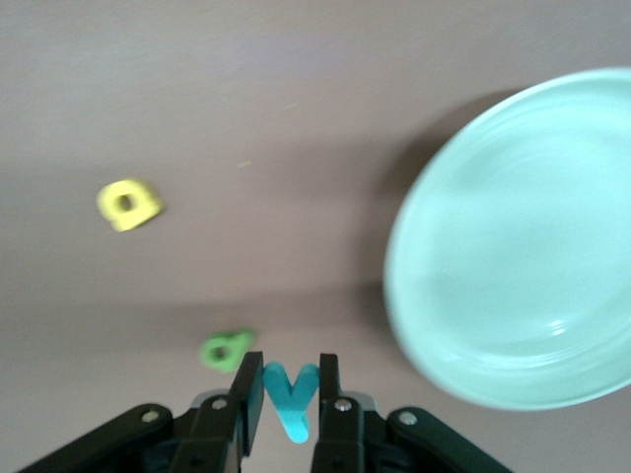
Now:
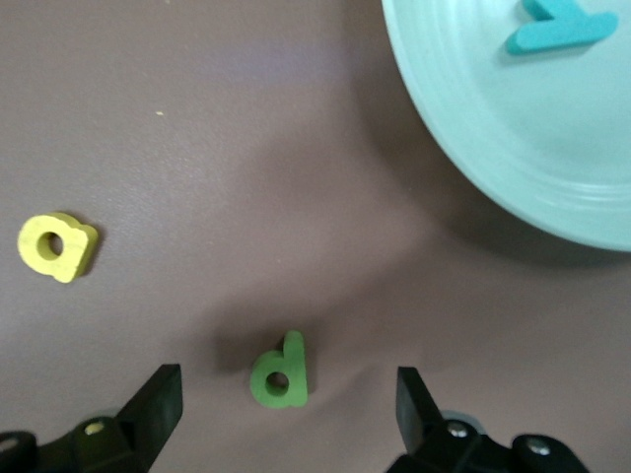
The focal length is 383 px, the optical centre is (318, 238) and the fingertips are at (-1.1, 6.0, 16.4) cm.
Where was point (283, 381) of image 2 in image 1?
[223, 353]
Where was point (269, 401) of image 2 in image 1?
[206, 362]
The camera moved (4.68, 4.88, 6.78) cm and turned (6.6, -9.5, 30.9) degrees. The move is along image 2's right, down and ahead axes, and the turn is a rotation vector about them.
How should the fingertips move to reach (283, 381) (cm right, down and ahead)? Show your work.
Match in image 1: (223, 353)
Lens distortion: small
With the camera's turn undone = (223, 353) rotated by (-6.6, 9.5, -30.9) degrees = (369, 416)
Parallax in x = 369 - 283 = 86 px
Pixels from centre = 369 - 318 = 51 px
Depth = (focal length × move right - pixels from centre × move ahead) / parallax = (383 × 4.68 - 51 × 6.78) / 86 = (1792.44 - 345.78) / 86 = 1446.66 / 86 = 16.8 cm
Right of the camera = (x - centre x) × depth / focal length = (283 - 318) × 16.8 / 383 = -1.5 cm
Down from the camera = (y - centre y) × depth / focal length = (381 - 238) × 16.8 / 383 = 6.3 cm
Offset = (right, down, depth) - fingertips = (-1.5, 6.3, 16.8) - (-1.1, 6.0, 16.4) = (-0.4, 0.3, 0.4) cm
Would the fingertips close on that exact spot? yes
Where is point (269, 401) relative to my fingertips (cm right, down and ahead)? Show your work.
Match in image 1: (206, 362)
Lens distortion: small
With the camera's turn undone = (206, 362) rotated by (-6.6, 9.5, -30.9) degrees = (358, 433)
Parallax in x = 358 - 269 = 89 px
Pixels from centre = 358 - 318 = 40 px
Depth = (focal length × move right - pixels from centre × move ahead) / parallax = (383 × 4.68 - 40 × 6.78) / 89 = (1792.44 - 271.2) / 89 = 1521.24 / 89 = 17.1 cm
Right of the camera = (x - centre x) × depth / focal length = (269 - 318) × 17.1 / 383 = -2.2 cm
Down from the camera = (y - centre y) × depth / focal length = (401 - 238) × 17.1 / 383 = 7.3 cm
Offset = (right, down, depth) - fingertips = (-2.2, 7.3, 17.1) - (-1.1, 6.0, 16.4) = (-1.1, 1.3, 0.7) cm
Would the fingertips close on that exact spot? maybe
